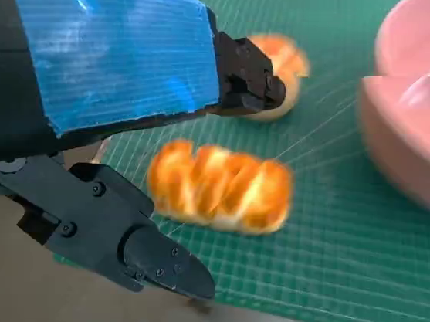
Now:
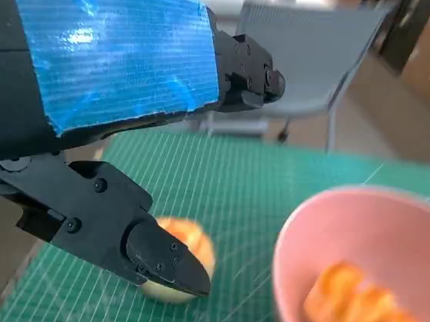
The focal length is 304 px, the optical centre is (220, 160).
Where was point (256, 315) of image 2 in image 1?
[342, 131]
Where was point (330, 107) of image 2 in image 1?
out of view
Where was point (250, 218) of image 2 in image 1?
[335, 50]
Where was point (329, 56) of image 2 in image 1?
out of view
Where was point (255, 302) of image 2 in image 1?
[341, 121]
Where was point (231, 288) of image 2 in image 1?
[316, 110]
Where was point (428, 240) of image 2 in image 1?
out of view
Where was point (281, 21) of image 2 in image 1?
out of view
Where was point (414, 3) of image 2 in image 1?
out of view
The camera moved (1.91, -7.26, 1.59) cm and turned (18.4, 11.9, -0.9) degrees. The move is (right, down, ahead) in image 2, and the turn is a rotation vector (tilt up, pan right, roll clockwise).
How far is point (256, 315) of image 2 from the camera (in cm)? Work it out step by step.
In image 1: (342, 131)
Lens distortion: small
Without the rotation = (342, 131) rotated by (-18.4, -11.9, 0.9) degrees = (274, 230)
Parallax in y = 230 - 315 = -85 px
Pixels from centre = 230 - 160 = 70 px
Depth = (focal length * move down - pixels from centre * move ahead) / parallax = (304 * (-7.26) - 70 * 1.59) / (-85) = (-2207.04 - 111.3) / (-85) = -2318.34 / (-85) = 27.3 cm
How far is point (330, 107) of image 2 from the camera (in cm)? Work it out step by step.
In image 1: out of view, so can't triangulate
Estimated depth ≈ 101.1 cm
